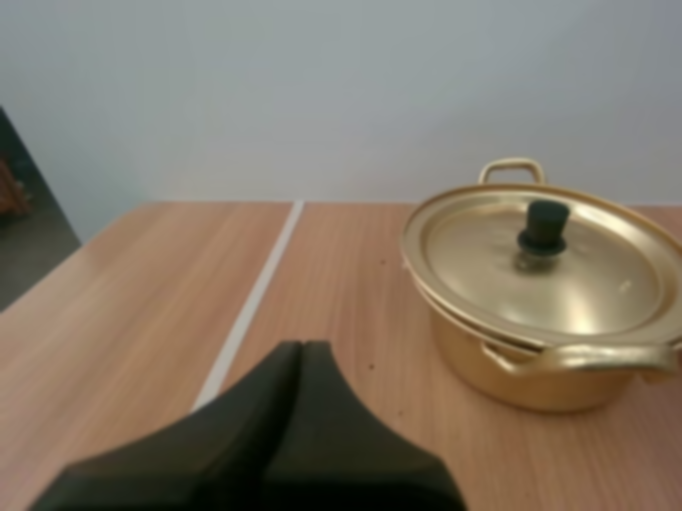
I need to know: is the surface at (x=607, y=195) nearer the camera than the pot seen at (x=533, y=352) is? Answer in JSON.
{"answer": false}
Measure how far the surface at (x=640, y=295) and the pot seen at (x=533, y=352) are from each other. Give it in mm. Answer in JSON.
{"answer_mm": 78}
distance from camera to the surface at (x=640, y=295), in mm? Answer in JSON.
{"answer_mm": 219}
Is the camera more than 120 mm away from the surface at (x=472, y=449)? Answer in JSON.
{"answer": true}
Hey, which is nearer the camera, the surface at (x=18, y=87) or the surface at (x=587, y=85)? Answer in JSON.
{"answer": "surface at (x=587, y=85)"}
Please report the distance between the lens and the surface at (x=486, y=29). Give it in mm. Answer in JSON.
{"answer_mm": 364}
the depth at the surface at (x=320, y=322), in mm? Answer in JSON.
{"answer_mm": 321}
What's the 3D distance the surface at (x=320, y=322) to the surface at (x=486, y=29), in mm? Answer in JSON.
{"answer_mm": 294}
